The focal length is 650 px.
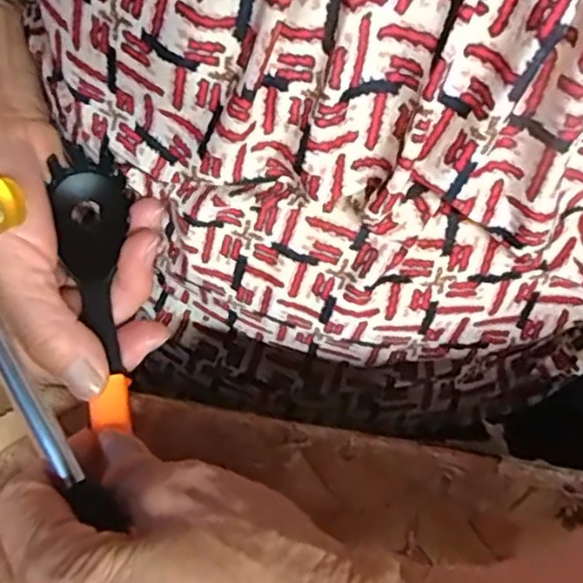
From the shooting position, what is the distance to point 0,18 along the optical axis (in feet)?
0.86

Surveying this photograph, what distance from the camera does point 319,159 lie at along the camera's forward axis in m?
0.20

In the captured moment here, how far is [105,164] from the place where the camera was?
0.894 feet

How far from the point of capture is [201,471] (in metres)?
0.18

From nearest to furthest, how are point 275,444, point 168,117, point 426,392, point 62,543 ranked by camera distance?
1. point 62,543
2. point 168,117
3. point 275,444
4. point 426,392

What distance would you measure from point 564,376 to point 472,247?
181 mm

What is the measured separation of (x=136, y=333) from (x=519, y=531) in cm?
15.7

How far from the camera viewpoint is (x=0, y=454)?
23.5 centimetres

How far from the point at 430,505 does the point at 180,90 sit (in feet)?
0.56

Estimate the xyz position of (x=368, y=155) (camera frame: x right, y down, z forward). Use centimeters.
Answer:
(2.3, -4.3, 21.1)

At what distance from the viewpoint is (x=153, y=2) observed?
18.1 centimetres

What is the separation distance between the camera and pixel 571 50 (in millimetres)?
174

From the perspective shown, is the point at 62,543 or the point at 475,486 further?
the point at 475,486

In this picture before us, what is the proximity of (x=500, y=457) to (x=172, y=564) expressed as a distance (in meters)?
0.15

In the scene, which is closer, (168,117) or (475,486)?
(168,117)

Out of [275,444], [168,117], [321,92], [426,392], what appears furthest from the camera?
[426,392]

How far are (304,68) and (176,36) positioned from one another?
3.7 centimetres

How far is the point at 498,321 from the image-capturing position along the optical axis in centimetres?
27.6

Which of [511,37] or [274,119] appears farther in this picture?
[274,119]

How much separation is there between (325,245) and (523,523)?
12.2 centimetres

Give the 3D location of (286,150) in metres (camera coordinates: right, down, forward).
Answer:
(-0.003, -0.045, 0.212)

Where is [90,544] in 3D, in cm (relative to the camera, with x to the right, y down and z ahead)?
(-5.2, 6.5, 16.1)

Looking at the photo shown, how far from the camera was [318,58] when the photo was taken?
184mm
